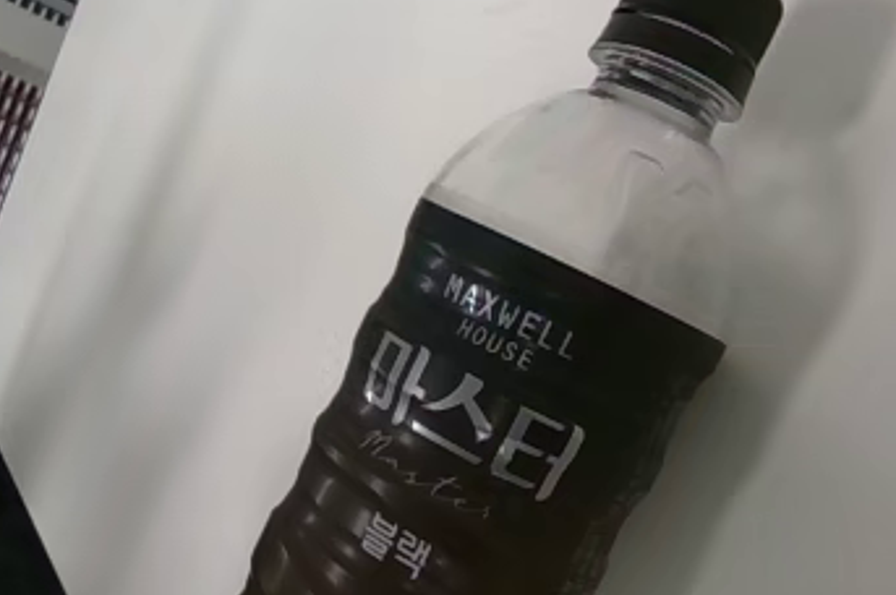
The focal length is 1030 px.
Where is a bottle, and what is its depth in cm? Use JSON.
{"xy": [542, 327], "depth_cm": 18.4}
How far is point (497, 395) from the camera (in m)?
0.19
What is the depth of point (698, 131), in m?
0.20
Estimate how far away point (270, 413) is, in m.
0.38
